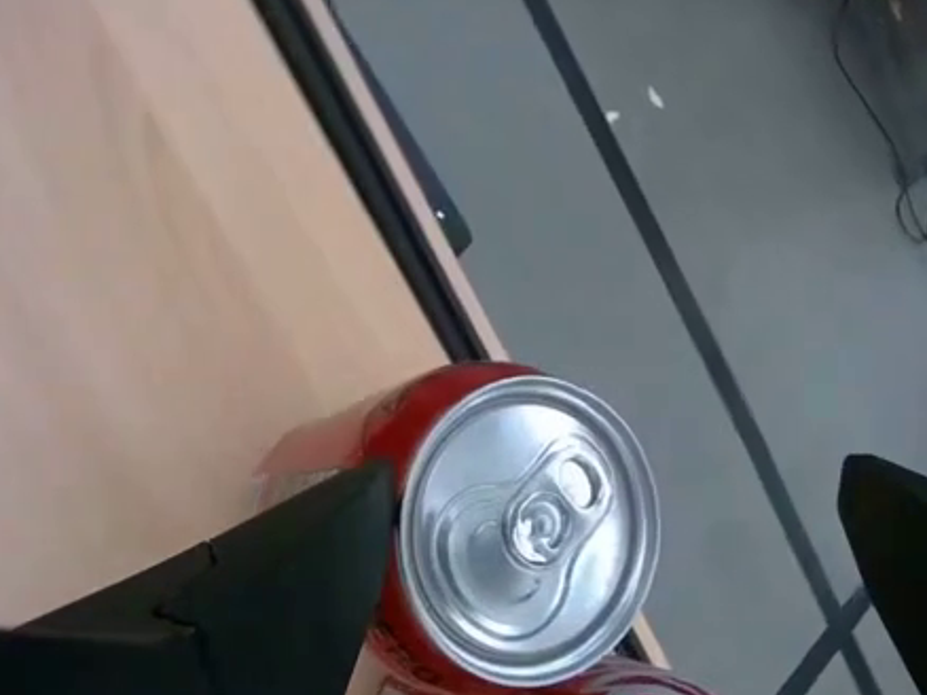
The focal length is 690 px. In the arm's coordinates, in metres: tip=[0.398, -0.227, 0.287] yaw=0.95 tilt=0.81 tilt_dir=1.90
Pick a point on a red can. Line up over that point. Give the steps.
Red can: at (517, 532)
Spot straight below the gripper: (553, 488)
Error right in the picture ≈ -0.008 m
Error up in the picture ≈ -0.008 m
Picture right, in the arm's axes = (cos(yaw), sin(yaw)) = (cos(0.95), sin(0.95)) = (0.582, 0.813)
Picture up, in the arm's axes = (-sin(yaw), cos(yaw)) = (-0.813, 0.582)
Move = error right × picture right + error up × picture up = -0.008 × (0.582, 0.813) + (-0.008) × (-0.813, 0.582) = (0.002, -0.011) m
Goal = tip + move = (0.398, -0.227) + (0.002, -0.011) = (0.400, -0.238) m
Distance to move = √(0.002² + (-0.011)²) = 0.011 m
Already lined up (within 0.02 m)? 0.011 < 0.02, so yes
